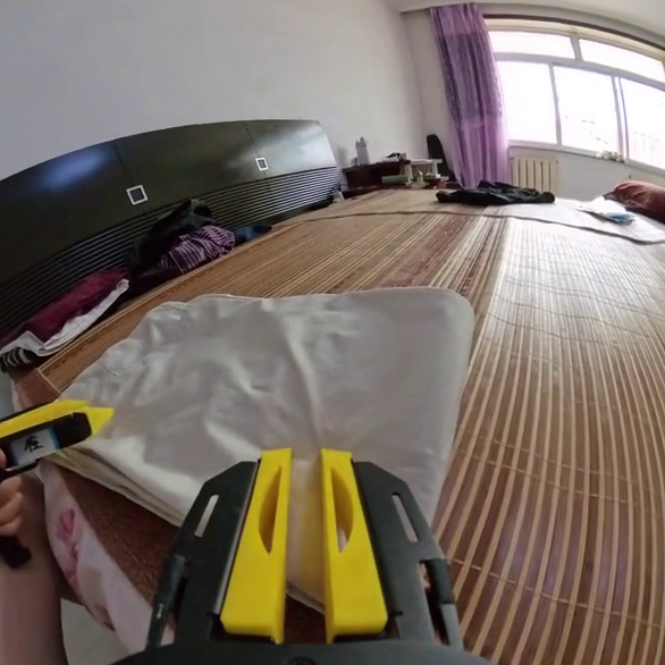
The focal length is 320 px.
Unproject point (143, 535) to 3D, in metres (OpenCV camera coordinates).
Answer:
(-0.142, 0.143, 0.176)

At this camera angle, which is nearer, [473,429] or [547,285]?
[473,429]

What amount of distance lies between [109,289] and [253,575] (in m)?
0.943

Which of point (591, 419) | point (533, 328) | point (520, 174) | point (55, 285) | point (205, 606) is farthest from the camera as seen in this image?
point (520, 174)

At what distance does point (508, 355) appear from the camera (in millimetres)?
305

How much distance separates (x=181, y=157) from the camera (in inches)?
51.60

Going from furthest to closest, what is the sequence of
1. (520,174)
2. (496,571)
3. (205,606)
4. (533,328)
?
(520,174), (533,328), (496,571), (205,606)

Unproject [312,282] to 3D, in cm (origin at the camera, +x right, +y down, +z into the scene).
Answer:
(-3.6, -9.5, 60.3)

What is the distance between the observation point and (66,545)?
0.207 m

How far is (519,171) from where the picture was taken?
349.5 cm

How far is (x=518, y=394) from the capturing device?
0.254 metres

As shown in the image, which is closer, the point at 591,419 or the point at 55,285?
the point at 591,419

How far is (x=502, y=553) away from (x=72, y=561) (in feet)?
1.259

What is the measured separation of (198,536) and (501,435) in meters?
0.226

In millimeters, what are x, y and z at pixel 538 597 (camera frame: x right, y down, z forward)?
(117, 130, 110)

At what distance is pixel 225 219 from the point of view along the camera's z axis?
4.969 ft

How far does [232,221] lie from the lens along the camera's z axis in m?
1.552

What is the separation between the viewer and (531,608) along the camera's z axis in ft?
0.346

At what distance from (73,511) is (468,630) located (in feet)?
1.158

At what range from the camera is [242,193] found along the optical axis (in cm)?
159.0

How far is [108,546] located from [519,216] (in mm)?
1181

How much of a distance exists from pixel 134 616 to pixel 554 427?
348 millimetres

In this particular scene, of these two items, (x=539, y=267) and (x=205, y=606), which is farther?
(x=539, y=267)
